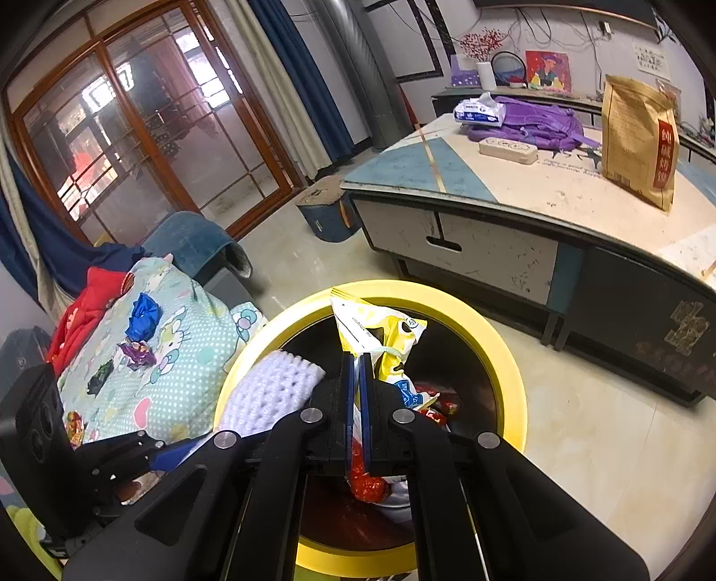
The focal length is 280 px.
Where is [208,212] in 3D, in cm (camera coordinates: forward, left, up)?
(180.5, 111.1, 61.1)

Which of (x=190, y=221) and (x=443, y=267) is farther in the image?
(x=190, y=221)

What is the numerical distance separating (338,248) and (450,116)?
2.646 ft

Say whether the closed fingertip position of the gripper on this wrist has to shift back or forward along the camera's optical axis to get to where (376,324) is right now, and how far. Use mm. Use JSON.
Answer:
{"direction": "forward", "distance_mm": 50}

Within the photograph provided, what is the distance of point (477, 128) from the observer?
0.673 metres

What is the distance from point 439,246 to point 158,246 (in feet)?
3.968

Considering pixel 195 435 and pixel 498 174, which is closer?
pixel 195 435

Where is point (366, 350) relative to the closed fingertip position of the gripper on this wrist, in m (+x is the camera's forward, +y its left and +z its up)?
(0.029, -0.005, 0.003)

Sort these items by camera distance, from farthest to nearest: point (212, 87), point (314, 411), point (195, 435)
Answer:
point (212, 87), point (195, 435), point (314, 411)

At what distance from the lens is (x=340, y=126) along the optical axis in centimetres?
186.8

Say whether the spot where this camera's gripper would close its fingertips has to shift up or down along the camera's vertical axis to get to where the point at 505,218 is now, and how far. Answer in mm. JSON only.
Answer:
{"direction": "up", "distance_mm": 181}

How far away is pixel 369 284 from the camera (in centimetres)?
27.9

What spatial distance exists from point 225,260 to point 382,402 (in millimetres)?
1091

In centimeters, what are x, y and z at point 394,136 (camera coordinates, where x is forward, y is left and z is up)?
(196.0, -31.9, 127.8)

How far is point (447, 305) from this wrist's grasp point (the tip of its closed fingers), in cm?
13.9

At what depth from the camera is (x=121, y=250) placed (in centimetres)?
115.0

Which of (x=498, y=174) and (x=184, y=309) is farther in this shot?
(x=498, y=174)

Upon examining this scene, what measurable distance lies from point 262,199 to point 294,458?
7.500ft

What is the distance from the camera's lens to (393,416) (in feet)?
0.259

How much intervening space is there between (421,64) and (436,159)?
1695 mm

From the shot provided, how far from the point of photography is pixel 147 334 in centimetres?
30.4

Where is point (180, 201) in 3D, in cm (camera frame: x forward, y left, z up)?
(156.0, 122.7, 64.3)

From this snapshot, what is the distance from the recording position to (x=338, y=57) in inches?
61.74

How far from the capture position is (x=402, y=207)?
2.181 ft

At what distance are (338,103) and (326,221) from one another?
4.493ft

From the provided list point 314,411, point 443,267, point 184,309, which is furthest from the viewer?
point 443,267

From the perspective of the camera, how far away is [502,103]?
0.639 m
